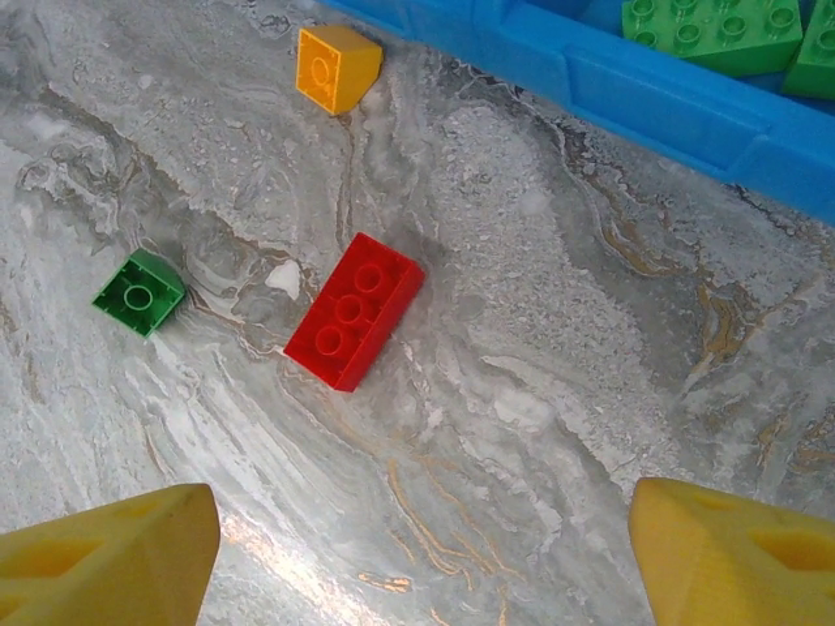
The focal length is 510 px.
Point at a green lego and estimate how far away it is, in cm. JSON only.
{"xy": [144, 292], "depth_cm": 26.5}
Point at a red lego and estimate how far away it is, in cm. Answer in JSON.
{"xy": [372, 286], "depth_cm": 22.7}
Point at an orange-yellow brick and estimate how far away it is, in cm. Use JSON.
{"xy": [337, 68], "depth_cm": 24.8}
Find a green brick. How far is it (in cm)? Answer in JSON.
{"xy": [810, 77], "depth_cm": 19.4}
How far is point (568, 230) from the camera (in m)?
0.224
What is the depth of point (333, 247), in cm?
25.6
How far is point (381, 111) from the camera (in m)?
0.266
